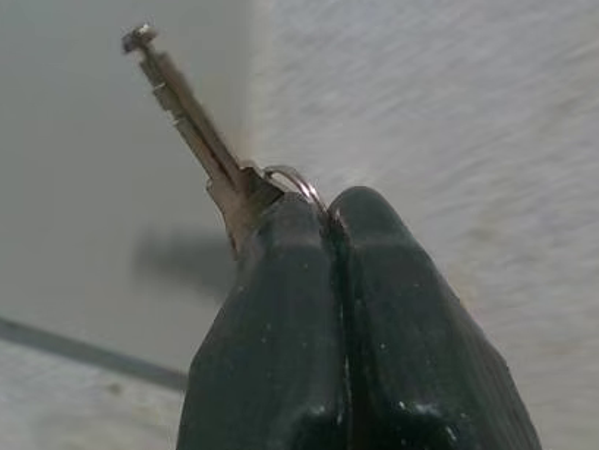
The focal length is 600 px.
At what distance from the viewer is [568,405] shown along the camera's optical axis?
0.393 ft

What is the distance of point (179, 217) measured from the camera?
12.4cm

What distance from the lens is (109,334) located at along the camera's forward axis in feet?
0.498

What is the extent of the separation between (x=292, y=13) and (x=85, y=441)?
0.140m

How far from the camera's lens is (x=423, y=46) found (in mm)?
101

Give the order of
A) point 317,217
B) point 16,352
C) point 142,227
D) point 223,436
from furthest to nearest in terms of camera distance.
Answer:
point 16,352
point 142,227
point 317,217
point 223,436

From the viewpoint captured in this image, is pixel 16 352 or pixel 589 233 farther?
pixel 16 352

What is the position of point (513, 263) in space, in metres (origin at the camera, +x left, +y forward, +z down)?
(-0.039, 0.111, 0.007)

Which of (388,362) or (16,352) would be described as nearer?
(388,362)

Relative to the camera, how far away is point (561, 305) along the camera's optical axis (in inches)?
4.41

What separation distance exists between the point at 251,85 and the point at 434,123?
1.35 inches

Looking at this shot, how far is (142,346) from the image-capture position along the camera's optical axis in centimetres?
14.9

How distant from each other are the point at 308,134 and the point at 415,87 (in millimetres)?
21

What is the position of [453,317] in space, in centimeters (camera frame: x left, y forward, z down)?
(-1.7, 6.8, 1.0)

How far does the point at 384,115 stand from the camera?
0.351 feet

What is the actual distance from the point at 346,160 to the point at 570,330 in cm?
5.2

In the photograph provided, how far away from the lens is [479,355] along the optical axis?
0.065 metres

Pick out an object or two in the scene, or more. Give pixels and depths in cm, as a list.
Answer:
- key (188,119): 11.4 cm
